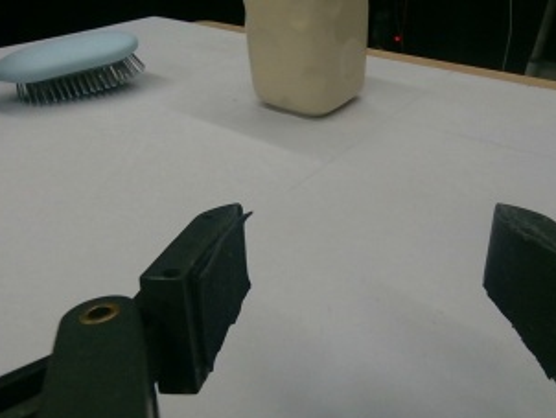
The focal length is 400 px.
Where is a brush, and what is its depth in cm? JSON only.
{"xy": [76, 67], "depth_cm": 35.6}
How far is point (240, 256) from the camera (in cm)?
9.3
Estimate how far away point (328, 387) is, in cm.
14.4
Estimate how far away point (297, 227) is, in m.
0.22
